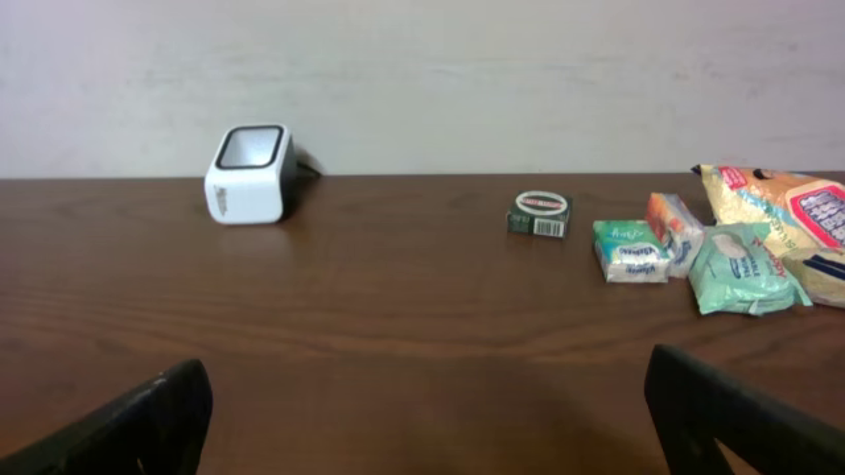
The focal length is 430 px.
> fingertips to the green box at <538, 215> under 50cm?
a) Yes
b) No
a
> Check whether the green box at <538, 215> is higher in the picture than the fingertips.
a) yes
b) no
a
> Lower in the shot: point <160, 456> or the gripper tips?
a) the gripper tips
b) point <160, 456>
b
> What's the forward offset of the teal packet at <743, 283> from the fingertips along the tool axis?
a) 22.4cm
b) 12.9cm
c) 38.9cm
a
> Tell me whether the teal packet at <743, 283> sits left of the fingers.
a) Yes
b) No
b
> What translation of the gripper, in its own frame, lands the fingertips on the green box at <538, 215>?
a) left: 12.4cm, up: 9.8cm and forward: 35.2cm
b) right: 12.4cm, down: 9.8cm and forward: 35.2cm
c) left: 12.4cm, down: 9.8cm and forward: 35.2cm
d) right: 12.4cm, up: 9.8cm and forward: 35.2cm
b
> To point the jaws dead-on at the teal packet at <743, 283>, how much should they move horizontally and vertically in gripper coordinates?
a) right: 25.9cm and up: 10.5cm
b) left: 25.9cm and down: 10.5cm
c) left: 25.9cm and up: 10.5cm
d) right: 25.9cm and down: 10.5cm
d
